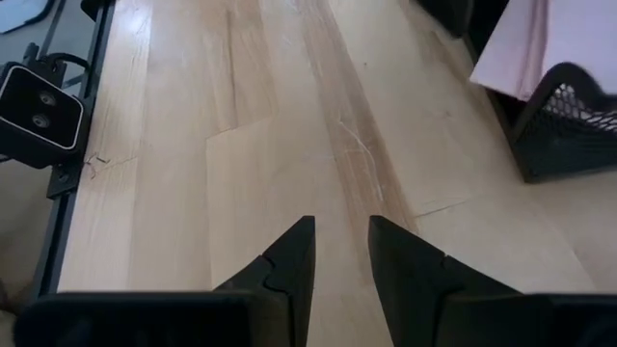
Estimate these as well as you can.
<question>So which is further, point x=47, y=161 or point x=415, y=303? Format: JSON</question>
<answer>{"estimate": "point x=47, y=161"}</answer>
<question>Estimate the distance from the camera to point x=501, y=119. [centimeters] Format: JSON</question>
<answer>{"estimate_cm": 13.6}</answer>
<question>Estimate how far from the lens point x=454, y=127 is. [centimeters] Format: JSON</question>
<answer>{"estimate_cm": 14.1}</answer>
<question>Which is farther out, point x=533, y=209 or point x=158, y=249? Format: JSON</question>
<answer>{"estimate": "point x=158, y=249"}</answer>
<question>Depth reading at point x=351, y=294? [centimeters] Format: JSON</question>
<answer>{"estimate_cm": 12.2}</answer>
